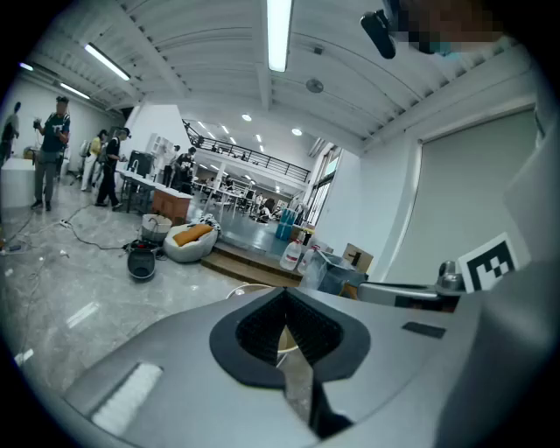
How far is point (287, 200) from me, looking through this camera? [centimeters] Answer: 823.6cm or so.
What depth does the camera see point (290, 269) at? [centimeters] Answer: Its depth is about 212.4cm.
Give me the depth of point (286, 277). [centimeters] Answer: Approximately 203.5cm.
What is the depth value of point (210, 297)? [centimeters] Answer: It's about 118.5cm away.
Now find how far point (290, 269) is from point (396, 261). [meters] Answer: It comes to 1.520m.
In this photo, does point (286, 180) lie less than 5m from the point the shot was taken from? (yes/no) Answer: no
